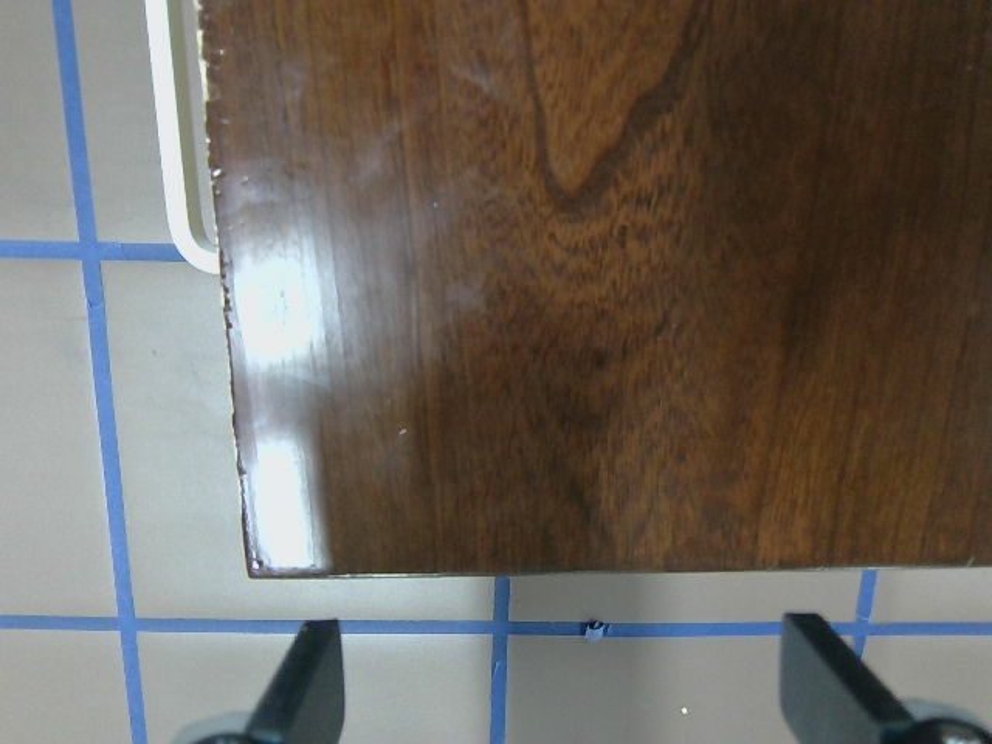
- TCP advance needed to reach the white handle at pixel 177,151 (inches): 4.2
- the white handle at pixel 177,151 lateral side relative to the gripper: left
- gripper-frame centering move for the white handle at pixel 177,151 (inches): left 5.0 and up 4.9
